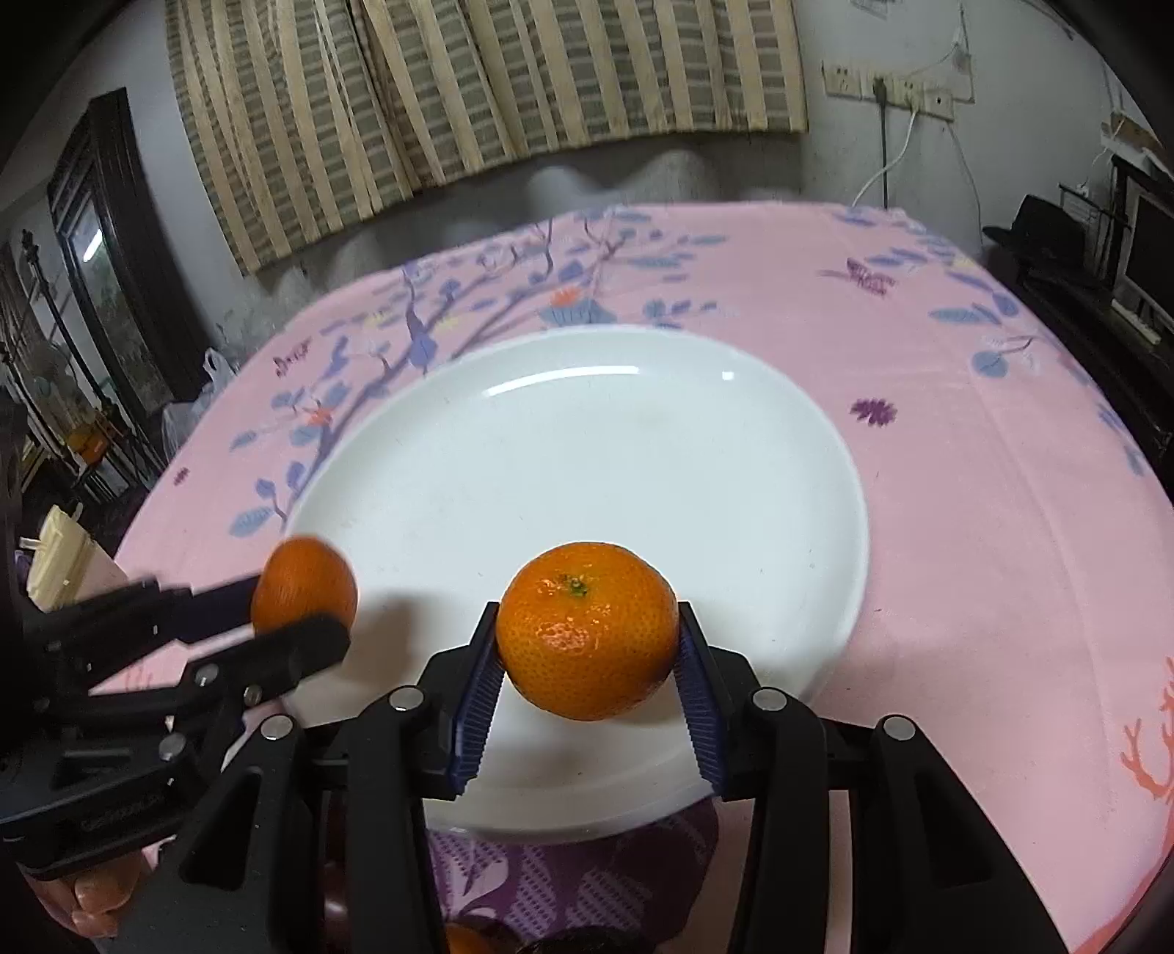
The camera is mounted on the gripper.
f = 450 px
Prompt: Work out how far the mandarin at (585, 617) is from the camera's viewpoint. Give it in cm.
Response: approx. 9 cm

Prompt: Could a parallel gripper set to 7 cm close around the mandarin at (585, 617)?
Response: yes

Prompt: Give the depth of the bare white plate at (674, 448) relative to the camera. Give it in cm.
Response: approx. 21 cm

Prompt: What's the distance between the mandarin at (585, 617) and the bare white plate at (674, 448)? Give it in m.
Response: approx. 0.13 m

